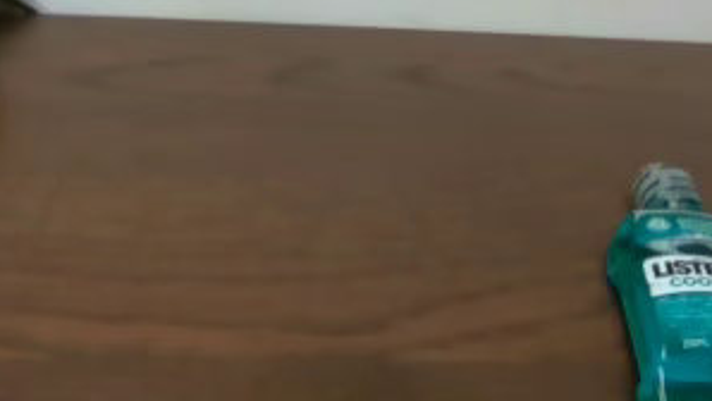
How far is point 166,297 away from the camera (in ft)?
1.156

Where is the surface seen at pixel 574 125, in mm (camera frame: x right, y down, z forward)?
(145, -50, 508)

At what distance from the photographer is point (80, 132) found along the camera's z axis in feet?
1.504

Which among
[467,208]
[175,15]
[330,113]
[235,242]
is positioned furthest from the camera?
[175,15]

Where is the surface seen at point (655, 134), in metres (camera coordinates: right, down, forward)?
(0.197, -0.044, 0.503)

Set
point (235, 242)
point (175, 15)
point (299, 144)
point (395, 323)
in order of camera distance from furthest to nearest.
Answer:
1. point (175, 15)
2. point (299, 144)
3. point (235, 242)
4. point (395, 323)

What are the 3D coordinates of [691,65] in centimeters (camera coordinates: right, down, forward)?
(26.5, -10.7, 59.8)

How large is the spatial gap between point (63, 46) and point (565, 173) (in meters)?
0.358

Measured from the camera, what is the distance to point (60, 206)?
399 millimetres

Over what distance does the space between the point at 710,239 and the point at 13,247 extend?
1.063ft

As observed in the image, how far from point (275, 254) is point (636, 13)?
1.330 feet

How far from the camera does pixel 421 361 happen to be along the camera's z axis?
33.0 centimetres

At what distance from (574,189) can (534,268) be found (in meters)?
0.080

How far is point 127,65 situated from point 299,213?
204 millimetres

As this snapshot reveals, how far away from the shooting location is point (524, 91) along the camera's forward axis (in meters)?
0.543

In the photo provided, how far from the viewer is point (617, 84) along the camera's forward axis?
0.560 meters

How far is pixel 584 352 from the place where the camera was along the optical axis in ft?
1.120

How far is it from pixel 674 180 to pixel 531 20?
259mm

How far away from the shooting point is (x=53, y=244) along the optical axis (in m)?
0.374

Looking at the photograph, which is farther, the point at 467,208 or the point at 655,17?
the point at 655,17

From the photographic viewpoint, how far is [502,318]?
35.5cm

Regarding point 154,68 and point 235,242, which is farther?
point 154,68

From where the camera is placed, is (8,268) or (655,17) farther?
(655,17)
